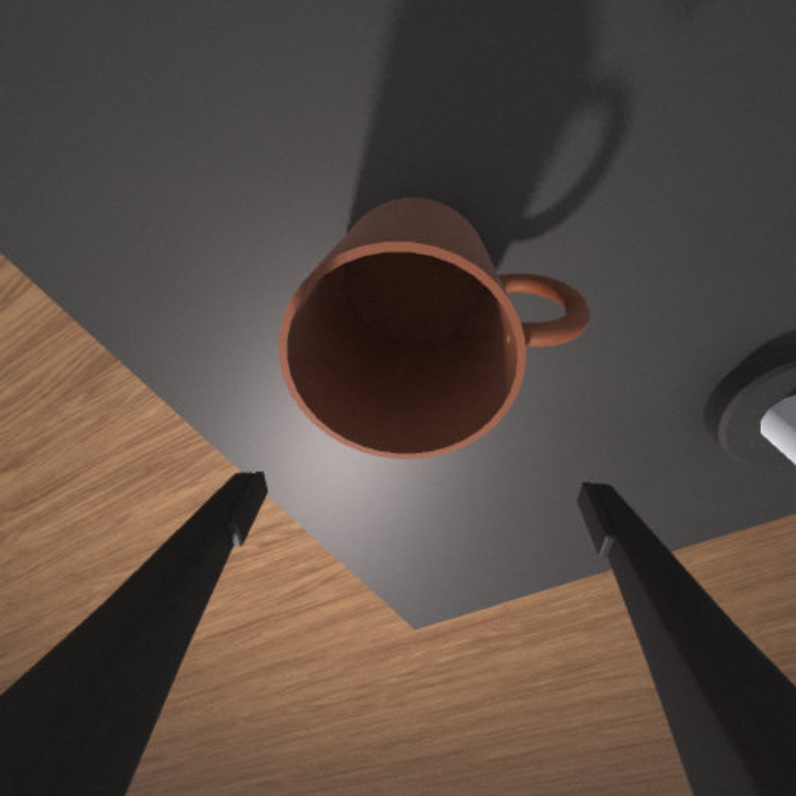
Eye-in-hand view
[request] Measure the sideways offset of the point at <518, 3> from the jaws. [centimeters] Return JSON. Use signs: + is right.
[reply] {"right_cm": 4.0}
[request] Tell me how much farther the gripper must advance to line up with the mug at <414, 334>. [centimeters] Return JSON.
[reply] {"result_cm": 14.5}
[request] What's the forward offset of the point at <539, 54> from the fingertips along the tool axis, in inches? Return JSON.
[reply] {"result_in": 5.8}
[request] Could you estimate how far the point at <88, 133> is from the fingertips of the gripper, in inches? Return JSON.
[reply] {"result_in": 9.7}
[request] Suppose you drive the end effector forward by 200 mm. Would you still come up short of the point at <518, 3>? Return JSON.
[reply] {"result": false}
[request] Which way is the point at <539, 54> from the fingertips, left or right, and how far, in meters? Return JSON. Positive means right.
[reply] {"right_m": 0.052}
